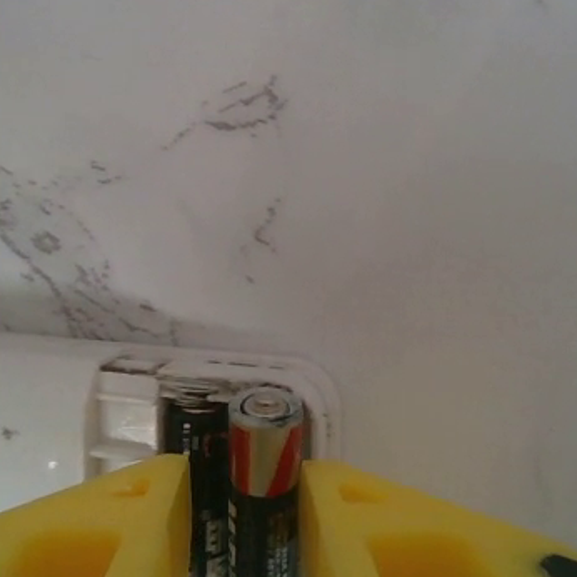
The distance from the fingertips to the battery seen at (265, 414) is 0.5 inches.
